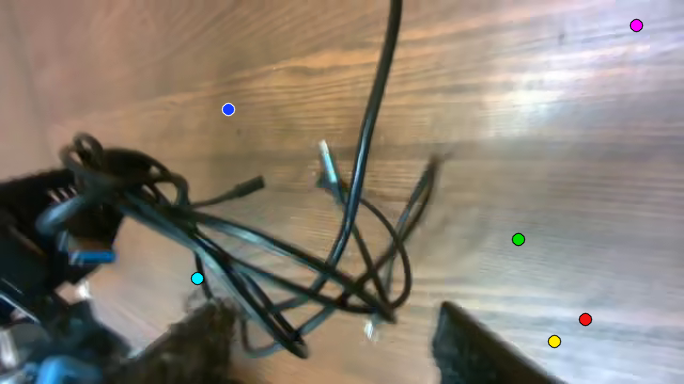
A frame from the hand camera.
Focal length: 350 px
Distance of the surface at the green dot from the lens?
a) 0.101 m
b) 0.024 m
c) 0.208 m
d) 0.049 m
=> c
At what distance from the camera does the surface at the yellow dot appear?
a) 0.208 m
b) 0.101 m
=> a
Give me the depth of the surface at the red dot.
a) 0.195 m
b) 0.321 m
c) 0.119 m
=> a
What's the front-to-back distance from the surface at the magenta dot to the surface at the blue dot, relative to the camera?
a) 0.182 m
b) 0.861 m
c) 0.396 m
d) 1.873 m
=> a
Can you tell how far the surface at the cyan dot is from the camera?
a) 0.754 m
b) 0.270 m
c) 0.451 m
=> c
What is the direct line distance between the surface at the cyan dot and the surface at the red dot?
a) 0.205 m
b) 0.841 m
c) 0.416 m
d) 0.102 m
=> c
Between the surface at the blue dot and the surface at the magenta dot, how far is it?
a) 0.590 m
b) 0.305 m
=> b
